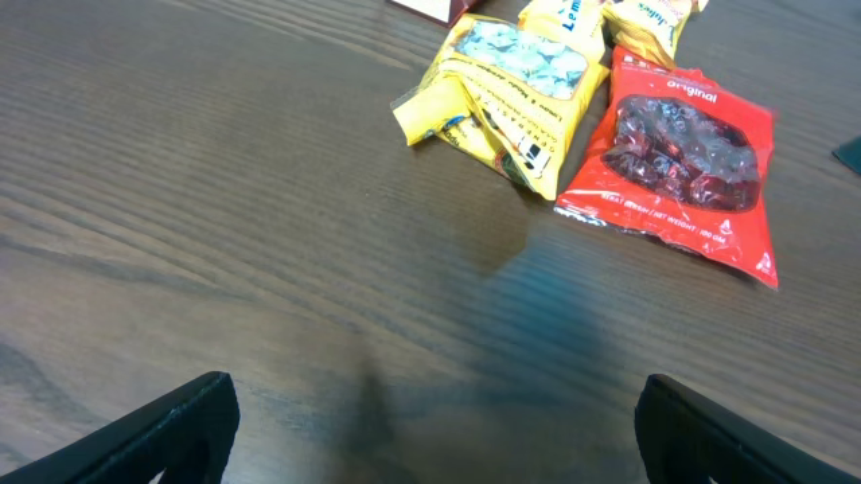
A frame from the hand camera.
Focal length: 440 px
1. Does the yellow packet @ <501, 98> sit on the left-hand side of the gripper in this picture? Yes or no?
No.
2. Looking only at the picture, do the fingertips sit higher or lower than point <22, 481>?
Higher.
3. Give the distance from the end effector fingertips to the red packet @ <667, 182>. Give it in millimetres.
192 mm.
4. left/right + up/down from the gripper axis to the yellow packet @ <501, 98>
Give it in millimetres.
35 mm to the right, then 40 mm up.
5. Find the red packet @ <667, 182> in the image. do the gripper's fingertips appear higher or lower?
Lower.
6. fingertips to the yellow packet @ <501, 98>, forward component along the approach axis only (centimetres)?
16.2 cm.
